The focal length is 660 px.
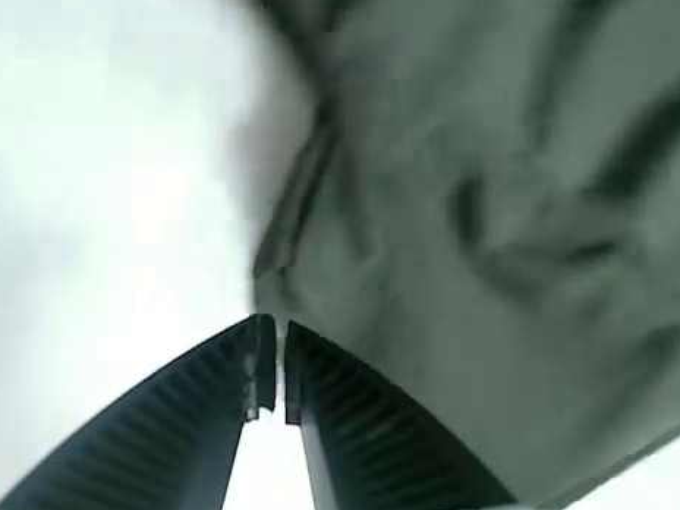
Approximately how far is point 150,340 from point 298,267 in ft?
0.143

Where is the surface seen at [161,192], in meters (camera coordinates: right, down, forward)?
(-0.043, -0.015, 0.158)

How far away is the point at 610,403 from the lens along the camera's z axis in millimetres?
184

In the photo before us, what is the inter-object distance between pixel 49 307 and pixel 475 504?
12.1cm

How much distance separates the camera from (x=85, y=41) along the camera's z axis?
5.73 inches

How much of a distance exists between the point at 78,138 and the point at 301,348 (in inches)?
2.99

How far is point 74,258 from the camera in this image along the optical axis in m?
0.160

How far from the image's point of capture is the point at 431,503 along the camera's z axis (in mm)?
85

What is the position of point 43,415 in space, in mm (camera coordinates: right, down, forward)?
(-78, 42, 171)

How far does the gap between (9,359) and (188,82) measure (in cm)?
8.4

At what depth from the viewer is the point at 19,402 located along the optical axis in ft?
0.557

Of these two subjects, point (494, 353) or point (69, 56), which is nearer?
point (69, 56)

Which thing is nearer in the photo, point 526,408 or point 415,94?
point 415,94

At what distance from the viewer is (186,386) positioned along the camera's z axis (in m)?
0.108

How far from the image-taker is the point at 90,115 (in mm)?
151

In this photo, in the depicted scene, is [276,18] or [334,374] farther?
[276,18]

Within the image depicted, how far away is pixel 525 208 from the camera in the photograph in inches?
6.49

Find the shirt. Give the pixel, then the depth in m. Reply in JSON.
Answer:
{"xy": [515, 185], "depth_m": 0.162}
